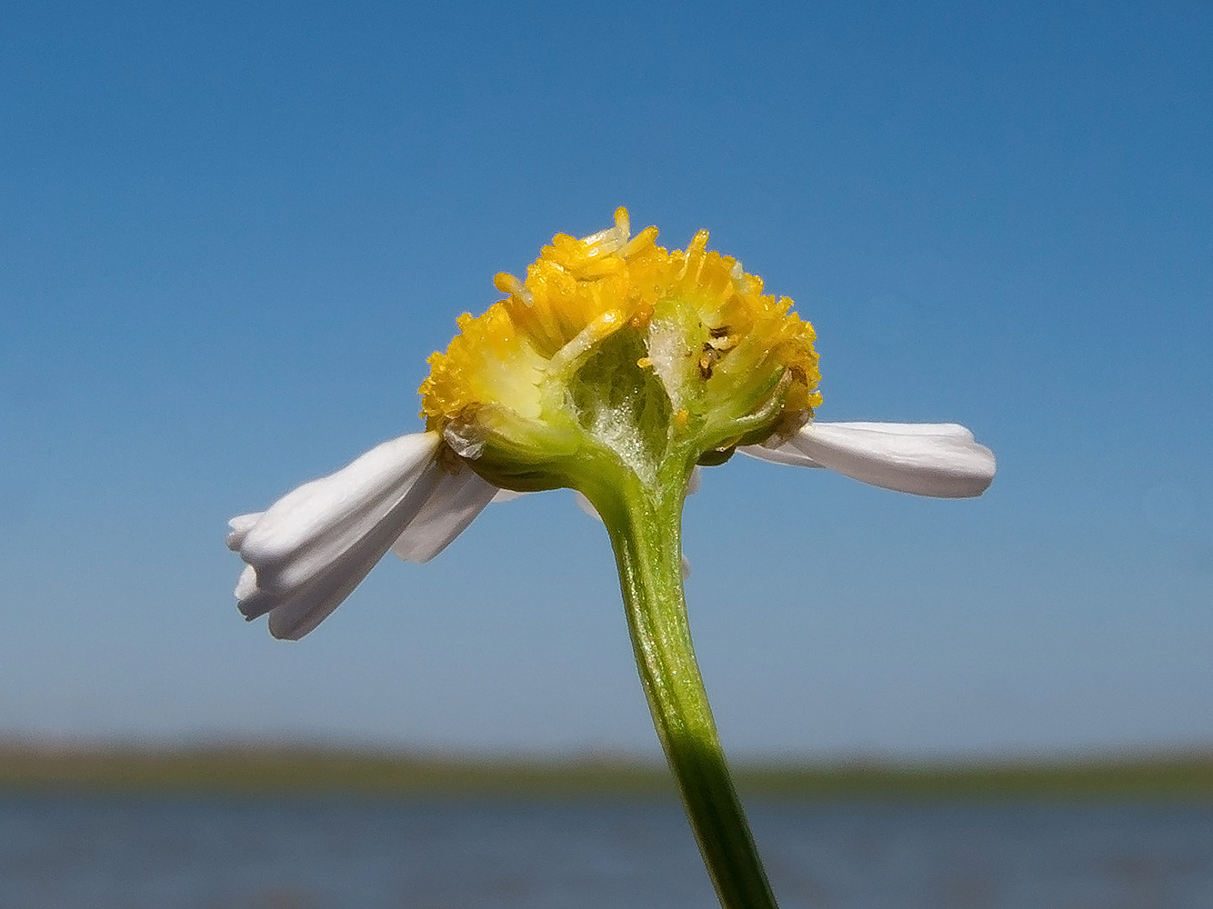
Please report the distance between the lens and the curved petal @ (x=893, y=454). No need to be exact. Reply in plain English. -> The curved petal @ (x=893, y=454) is at a depth of 4cm.
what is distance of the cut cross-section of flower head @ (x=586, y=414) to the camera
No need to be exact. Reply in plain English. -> The distance between the lens and the cut cross-section of flower head @ (x=586, y=414) is 4cm.
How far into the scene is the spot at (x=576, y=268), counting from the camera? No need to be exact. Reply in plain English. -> The picture puts the spot at (x=576, y=268) at a depth of 4cm.
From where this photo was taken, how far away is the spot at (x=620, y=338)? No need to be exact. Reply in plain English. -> The camera is separated from the spot at (x=620, y=338) by 4cm.
